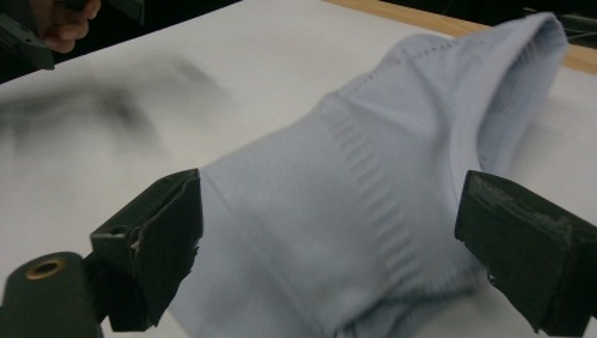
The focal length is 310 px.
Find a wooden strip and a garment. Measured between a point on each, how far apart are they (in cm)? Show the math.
Wooden strip: pixel (580, 57), depth ~ 34.3 cm
Garment: pixel (456, 103), depth ~ 17.6 cm
Gap across the image ~ 24.3 cm
Depth gap = 34.3 - 17.6 = 16.7 cm
Distance = sqrt(gap across the image**2 + depth gap**2) = sqrt(24.3**2 + 16.7**2) = 29.5 cm
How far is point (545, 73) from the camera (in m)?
0.23
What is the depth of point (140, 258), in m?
0.06
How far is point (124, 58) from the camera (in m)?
0.46
